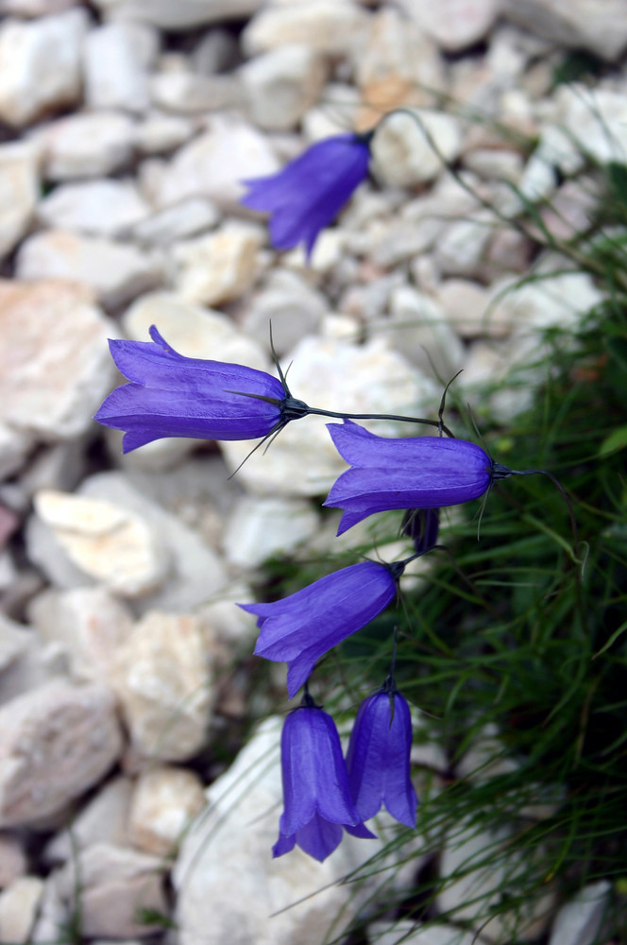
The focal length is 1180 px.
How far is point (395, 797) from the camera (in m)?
0.17
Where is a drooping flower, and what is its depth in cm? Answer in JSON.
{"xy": [191, 397], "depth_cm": 15.3}
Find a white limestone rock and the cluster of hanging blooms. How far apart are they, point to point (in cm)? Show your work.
White limestone rock: at (90, 264), depth: about 28.7 cm
Cluster of hanging blooms: at (356, 489), depth: about 14.6 cm
Difference in the image plane: about 8.0 cm
Depth difference = 28.7 - 14.6 = 14.1 cm
Straight-line distance = sqrt(difference in the image plane^2 + depth difference^2) = sqrt(8.0^2 + 14.1^2) = 16.2 cm
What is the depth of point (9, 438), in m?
0.26
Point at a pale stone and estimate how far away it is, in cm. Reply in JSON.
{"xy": [339, 393], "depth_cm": 25.5}
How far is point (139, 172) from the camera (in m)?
0.33
